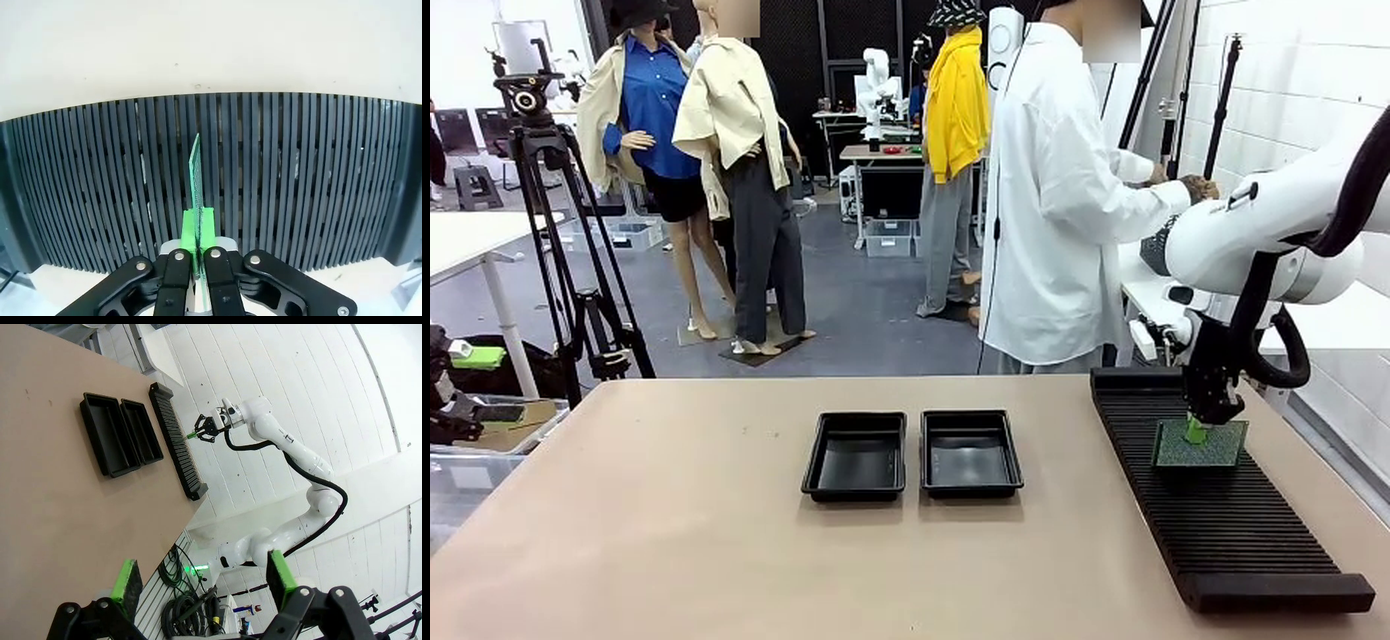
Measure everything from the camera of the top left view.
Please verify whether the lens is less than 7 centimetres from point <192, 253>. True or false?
false
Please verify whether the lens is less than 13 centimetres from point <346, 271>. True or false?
false
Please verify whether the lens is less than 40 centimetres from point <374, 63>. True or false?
true
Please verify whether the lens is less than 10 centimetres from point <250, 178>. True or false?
false
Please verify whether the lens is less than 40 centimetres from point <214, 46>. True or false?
true
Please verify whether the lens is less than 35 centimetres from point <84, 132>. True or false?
true
